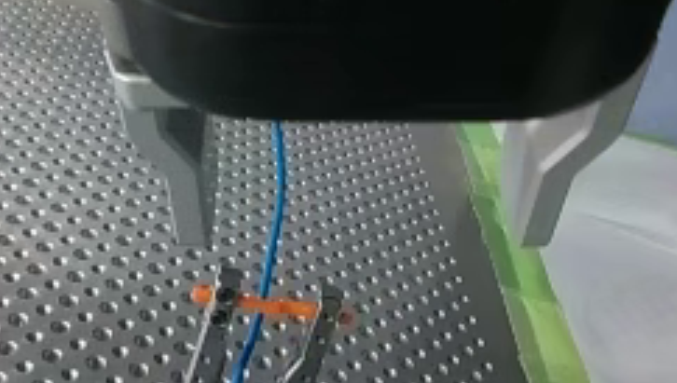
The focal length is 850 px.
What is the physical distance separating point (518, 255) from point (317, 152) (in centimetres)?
16.6

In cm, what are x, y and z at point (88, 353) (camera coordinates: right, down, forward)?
(-11.8, 7.6, 39.5)

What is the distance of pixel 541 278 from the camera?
0.587 meters

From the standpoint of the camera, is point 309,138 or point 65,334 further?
point 309,138

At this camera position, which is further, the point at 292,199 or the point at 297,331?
the point at 292,199

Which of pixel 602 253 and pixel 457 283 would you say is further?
pixel 602 253

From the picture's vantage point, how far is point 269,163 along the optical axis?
0.609m

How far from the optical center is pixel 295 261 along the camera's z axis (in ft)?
1.679

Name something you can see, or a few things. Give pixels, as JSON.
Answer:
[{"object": "blue cable", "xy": [275, 219]}]

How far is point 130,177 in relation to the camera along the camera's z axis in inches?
21.17

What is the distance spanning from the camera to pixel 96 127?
0.579m

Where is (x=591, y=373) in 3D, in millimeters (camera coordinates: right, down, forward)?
(149, 107, 511)

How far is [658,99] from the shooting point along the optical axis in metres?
1.001

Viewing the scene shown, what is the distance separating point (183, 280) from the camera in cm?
46.3

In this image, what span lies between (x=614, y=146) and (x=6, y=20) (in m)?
0.588

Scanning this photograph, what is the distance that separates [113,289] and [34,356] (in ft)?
0.211

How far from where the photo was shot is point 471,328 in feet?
1.669

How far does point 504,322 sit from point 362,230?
11.0 cm
